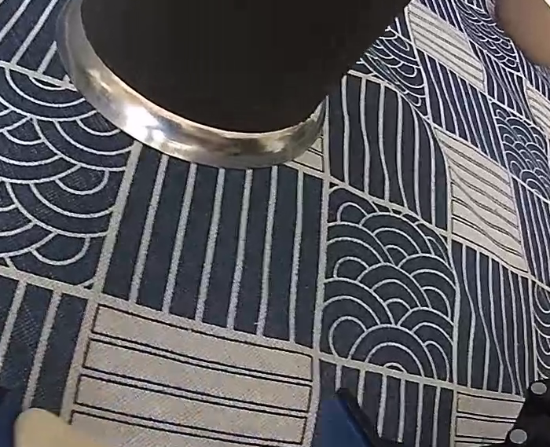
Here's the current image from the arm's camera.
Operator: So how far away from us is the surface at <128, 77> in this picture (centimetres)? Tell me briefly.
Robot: Relative to the camera, the surface at <128, 77> sits at a depth of 15.4 cm.
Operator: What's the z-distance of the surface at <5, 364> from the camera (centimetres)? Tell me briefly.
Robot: The surface at <5, 364> has a depth from the camera of 10.9 cm.
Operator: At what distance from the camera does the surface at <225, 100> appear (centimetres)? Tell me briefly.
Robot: From the viewpoint of this photo, the surface at <225, 100> is 15.6 cm away.
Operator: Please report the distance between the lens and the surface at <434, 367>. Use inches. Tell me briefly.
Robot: Relative to the camera, the surface at <434, 367> sits at a depth of 7.4 in.
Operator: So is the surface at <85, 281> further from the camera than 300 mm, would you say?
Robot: no
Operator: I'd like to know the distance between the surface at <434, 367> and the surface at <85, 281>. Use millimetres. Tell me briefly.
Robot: The 3D distance between the surface at <434, 367> and the surface at <85, 281> comes to 140 mm.
